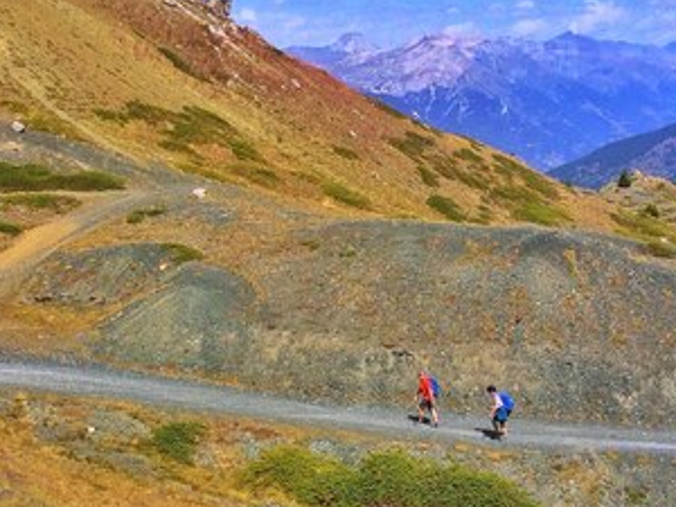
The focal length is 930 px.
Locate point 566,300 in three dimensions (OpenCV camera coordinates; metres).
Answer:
(11.48, 2.42, 46.75)

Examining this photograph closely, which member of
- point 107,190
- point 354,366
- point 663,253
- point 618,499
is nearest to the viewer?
point 618,499

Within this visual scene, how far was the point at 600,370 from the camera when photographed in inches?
1692

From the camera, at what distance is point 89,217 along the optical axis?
62607mm

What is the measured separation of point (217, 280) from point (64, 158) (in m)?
35.0

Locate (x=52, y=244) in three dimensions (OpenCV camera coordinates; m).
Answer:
(-17.39, -0.49, 56.88)

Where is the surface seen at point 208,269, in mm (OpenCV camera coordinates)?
(-7003, 905, 50329)

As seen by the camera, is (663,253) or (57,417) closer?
(57,417)

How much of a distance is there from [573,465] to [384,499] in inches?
319

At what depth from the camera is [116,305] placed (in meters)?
48.5

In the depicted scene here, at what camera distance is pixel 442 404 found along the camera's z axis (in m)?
41.1

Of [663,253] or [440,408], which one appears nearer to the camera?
[440,408]

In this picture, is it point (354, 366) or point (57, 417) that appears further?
point (354, 366)

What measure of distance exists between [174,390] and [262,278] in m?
10.9

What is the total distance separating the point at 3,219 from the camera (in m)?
62.1

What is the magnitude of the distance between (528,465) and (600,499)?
2961 millimetres

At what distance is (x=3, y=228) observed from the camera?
196ft

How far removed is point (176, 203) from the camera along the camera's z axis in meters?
63.9

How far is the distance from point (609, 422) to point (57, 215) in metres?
40.1

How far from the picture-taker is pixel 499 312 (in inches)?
1817

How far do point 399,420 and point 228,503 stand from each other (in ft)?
32.7

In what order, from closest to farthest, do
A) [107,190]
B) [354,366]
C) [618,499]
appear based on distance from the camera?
[618,499] < [354,366] < [107,190]

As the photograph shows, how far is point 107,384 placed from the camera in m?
40.0
